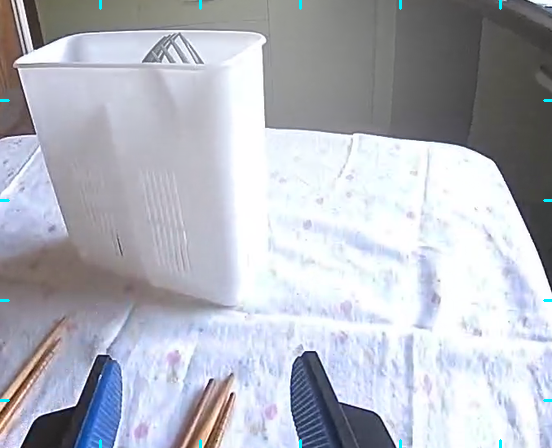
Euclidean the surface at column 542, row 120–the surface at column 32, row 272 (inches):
30.3
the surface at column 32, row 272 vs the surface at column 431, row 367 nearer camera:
surface at column 431, row 367
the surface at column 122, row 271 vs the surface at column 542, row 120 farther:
surface at column 542, row 120
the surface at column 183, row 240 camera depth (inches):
11.3
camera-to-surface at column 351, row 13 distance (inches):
68.4
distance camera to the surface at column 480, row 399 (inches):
9.8
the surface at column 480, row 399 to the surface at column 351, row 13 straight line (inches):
68.2
